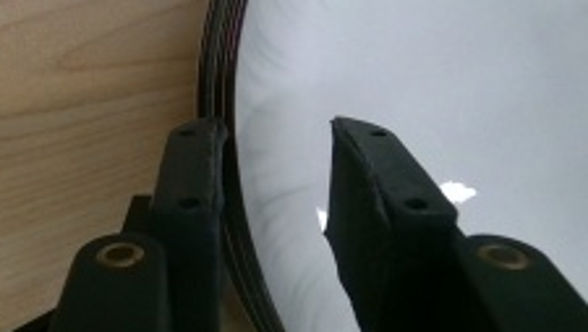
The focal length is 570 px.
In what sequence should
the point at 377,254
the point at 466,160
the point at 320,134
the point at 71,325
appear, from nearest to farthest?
the point at 71,325 → the point at 377,254 → the point at 320,134 → the point at 466,160

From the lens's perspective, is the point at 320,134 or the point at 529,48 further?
the point at 529,48

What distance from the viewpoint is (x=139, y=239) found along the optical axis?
0.070 metres

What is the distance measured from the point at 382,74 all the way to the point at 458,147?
0.035 m

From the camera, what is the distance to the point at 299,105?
5.23 inches

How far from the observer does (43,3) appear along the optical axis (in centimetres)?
12.9

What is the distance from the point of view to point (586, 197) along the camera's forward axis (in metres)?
0.195

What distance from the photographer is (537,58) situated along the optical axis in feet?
0.616

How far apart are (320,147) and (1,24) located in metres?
0.081

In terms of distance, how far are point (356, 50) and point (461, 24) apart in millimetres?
43

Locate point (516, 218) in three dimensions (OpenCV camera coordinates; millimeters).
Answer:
(67, 16, 184)

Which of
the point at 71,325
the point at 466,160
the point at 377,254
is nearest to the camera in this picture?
the point at 71,325

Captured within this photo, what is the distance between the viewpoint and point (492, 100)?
0.597 ft

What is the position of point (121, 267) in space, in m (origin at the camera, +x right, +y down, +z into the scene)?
(-0.021, 0.012, 0.067)

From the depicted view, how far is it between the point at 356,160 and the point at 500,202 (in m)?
0.105

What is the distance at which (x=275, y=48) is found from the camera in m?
0.122

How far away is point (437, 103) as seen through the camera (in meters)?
0.173

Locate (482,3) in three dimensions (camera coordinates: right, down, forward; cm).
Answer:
(5.7, -5.0, 17.8)

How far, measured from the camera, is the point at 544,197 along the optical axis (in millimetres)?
189

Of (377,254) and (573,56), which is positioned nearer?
(377,254)

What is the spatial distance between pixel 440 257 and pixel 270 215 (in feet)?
0.181

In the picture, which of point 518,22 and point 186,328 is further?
point 518,22

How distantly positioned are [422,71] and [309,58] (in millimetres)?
48
